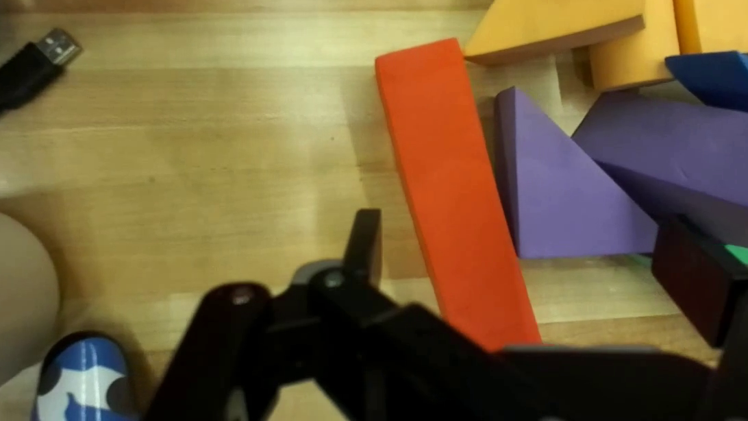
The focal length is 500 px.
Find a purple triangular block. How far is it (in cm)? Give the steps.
Location: (570, 195)
Endpoints: (511, 236), (589, 158)
Apparent span = √((589 − 511)² + (236 − 158)²) = 110 px
Real span ≈ 4.8 cm
Distance from the camera = focal length × real span / apparent span = 500 × 4.8 / 110 = 21.8 cm
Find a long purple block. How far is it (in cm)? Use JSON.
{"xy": [735, 161], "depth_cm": 18.6}
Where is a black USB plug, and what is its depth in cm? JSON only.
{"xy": [29, 72], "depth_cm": 22.4}
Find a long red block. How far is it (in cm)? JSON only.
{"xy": [454, 195], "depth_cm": 21.2}
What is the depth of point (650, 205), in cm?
22.7
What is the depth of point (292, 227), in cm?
24.1
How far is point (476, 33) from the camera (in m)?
0.215
